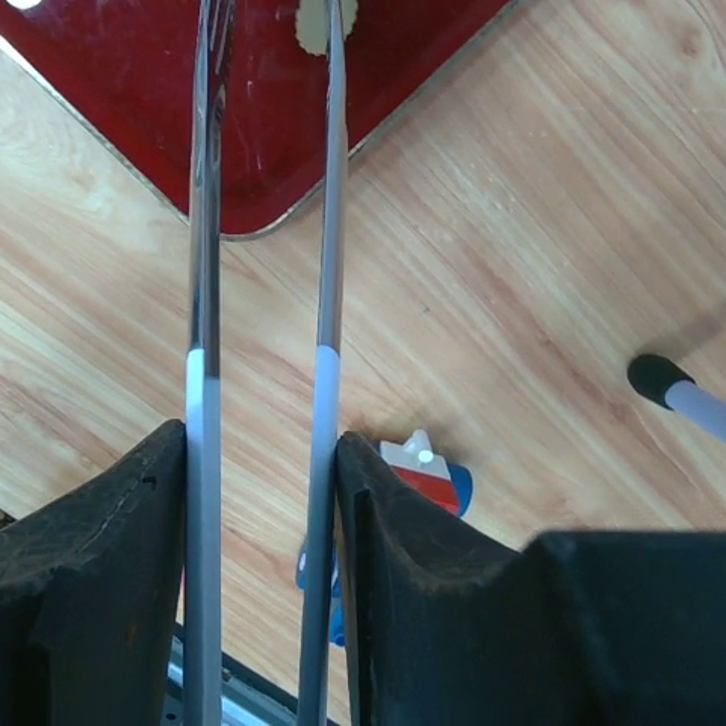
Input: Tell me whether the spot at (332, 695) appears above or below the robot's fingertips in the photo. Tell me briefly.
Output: In the photo, the spot at (332, 695) is below the robot's fingertips.
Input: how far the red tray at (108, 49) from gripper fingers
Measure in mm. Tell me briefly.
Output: About 175 mm from the red tray at (108, 49).
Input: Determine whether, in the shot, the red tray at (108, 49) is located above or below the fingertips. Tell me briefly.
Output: In the shot, the red tray at (108, 49) is above the fingertips.
